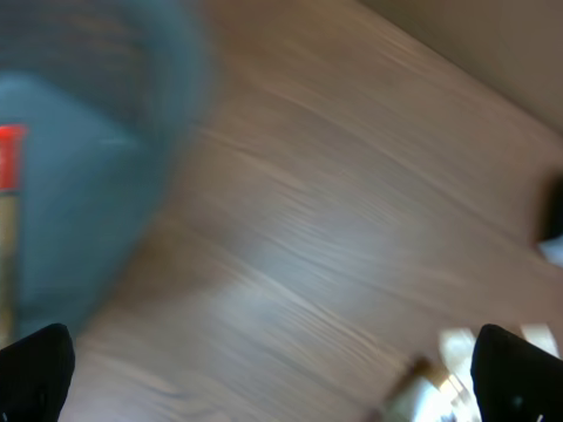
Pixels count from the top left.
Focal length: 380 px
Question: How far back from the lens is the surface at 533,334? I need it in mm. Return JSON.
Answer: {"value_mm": 519}

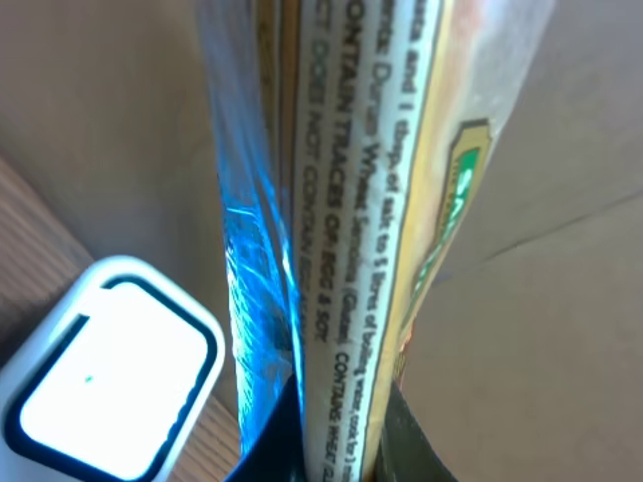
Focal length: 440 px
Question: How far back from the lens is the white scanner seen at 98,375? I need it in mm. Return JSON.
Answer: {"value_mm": 199}

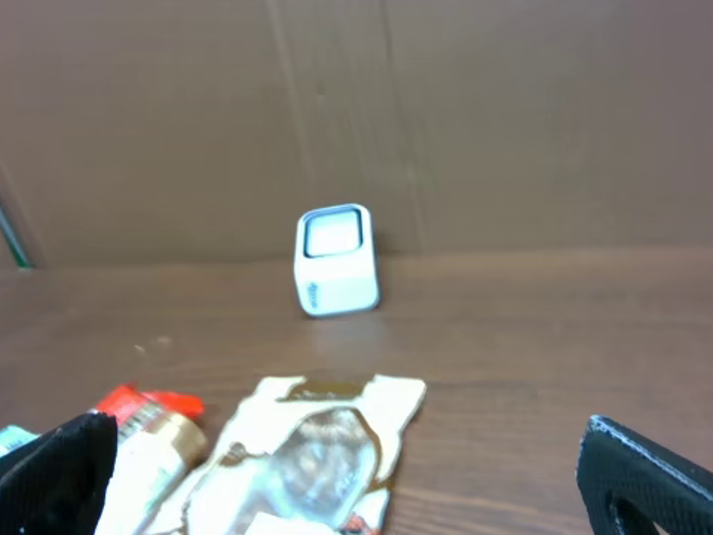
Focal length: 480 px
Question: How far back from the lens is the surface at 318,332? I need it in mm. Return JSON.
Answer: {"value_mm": 529}

